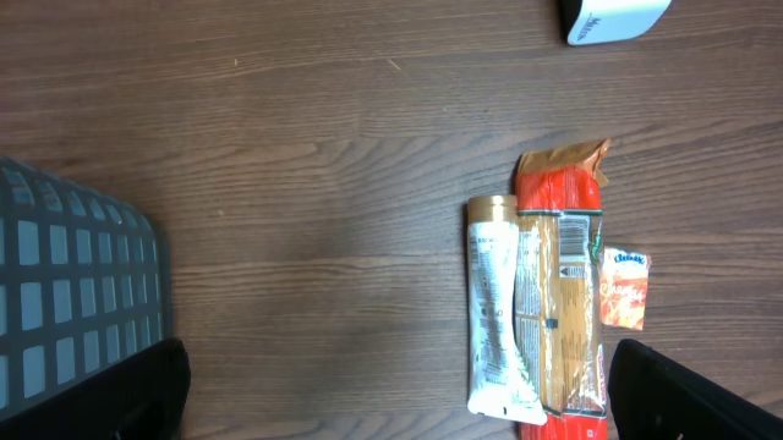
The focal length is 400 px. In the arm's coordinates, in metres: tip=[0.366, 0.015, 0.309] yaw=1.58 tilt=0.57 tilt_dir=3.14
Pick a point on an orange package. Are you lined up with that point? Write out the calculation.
Orange package: pixel (627, 264)
Going straight down, the gripper lands at: (389, 288)
Error right in the picture ≈ 0.229 m
Error up in the picture ≈ 0.027 m
Picture right, in the arm's axes = (cos(yaw), sin(yaw)) = (cos(1.58), sin(1.58)) = (-0.009, 1.000)
Picture up, in the arm's axes = (-sin(yaw), cos(yaw)) = (-1.000, -0.009)
Move = error right * picture right + error up * picture up = 0.229 * (-0.009, 1.000) + 0.027 * (-1.000, -0.009) = (-0.029, 0.229) m
Target = tip + move = (0.366, 0.015) + (-0.029, 0.229) = (0.337, 0.244) m
Distance to move = sqrt((-0.029)^2 + 0.229^2) = 0.231 m
Lined up (within 0.02 m)? 0.231 >= 0.02, so no
